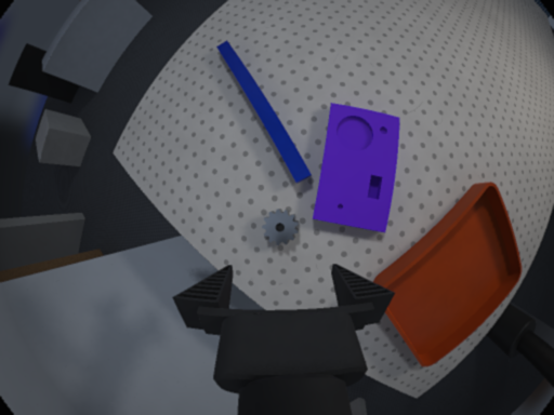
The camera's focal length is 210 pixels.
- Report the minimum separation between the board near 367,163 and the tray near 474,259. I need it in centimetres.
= 3.9
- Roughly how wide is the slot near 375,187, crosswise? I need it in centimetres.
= 1.3
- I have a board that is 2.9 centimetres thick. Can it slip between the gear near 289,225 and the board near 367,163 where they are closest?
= no
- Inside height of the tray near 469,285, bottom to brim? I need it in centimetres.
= 2.4
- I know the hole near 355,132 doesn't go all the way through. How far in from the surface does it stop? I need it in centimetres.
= 0.4
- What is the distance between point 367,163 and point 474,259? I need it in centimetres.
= 19.9
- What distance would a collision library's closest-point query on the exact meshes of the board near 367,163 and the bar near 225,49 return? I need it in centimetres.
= 0.9
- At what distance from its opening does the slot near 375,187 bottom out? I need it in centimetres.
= 1.1
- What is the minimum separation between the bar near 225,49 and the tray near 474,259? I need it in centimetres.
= 13.5
